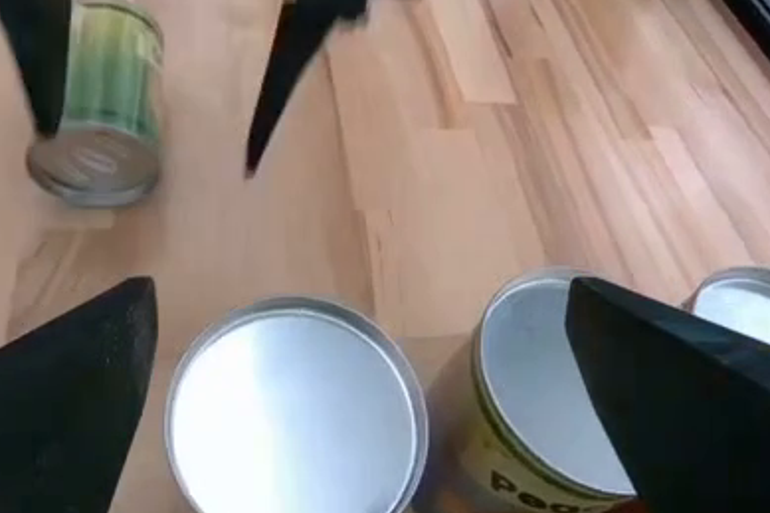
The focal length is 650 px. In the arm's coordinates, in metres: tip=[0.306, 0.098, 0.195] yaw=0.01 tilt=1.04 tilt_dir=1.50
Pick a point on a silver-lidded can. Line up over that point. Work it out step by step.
Silver-lidded can: at (759, 302)
Spot straight below the gripper: (319, 438)
Error right in the picture ~ 0.149 m
Error up in the picture ~ 0.050 m
Picture right, in the arm's axes = (cos(yaw), sin(yaw)) = (cos(0.01), sin(0.01)) = (1.000, 0.010)
Picture up, in the arm's axes = (-sin(yaw), cos(yaw)) = (-0.010, 1.000)
Move = error right * picture right + error up * picture up = 0.149 * (1.000, 0.010) + 0.050 * (-0.010, 1.000) = (0.148, 0.051) m
Target = tip + move = (0.306, 0.098) + (0.148, 0.051) = (0.454, 0.149) m
Distance to move = sqrt(0.148**2 + 0.051**2) = 0.157 m
Lined up already (within 0.02 m)? 0.157 >= 0.02, so no
